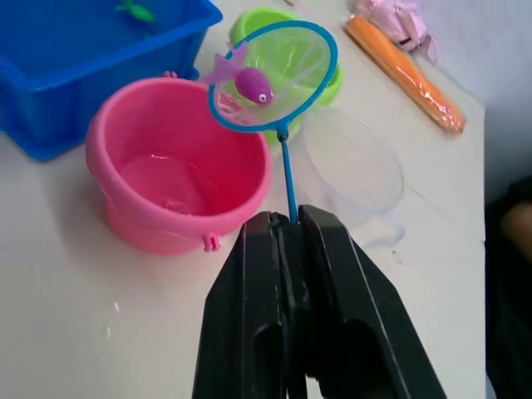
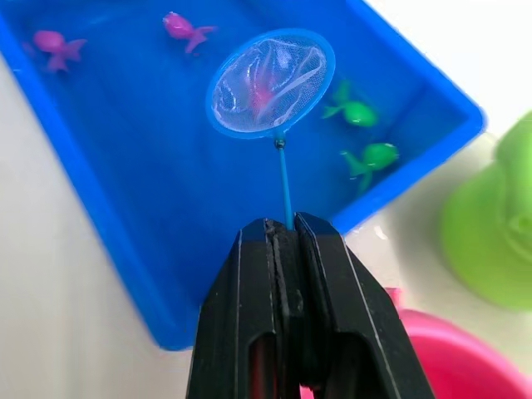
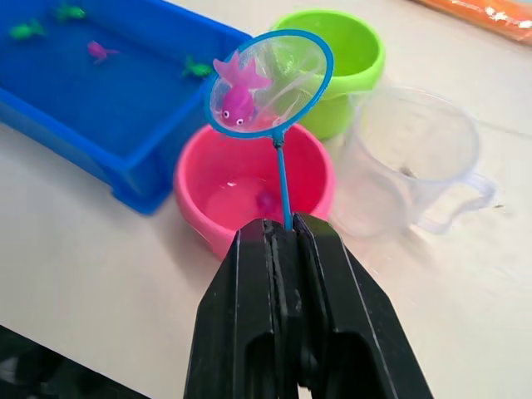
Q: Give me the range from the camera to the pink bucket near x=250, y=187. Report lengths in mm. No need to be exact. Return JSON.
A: {"value_mm": 293}
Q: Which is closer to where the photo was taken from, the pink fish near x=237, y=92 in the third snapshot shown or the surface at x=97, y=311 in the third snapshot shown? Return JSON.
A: {"value": "pink fish near x=237, y=92 in the third snapshot shown"}
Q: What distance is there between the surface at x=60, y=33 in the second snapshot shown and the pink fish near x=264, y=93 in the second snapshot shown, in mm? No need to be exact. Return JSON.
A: {"value_mm": 177}
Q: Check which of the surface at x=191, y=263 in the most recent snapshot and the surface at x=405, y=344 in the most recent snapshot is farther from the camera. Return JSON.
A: {"value": "surface at x=191, y=263 in the most recent snapshot"}
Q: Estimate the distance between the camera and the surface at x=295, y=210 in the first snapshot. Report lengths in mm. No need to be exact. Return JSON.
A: {"value_mm": 106}
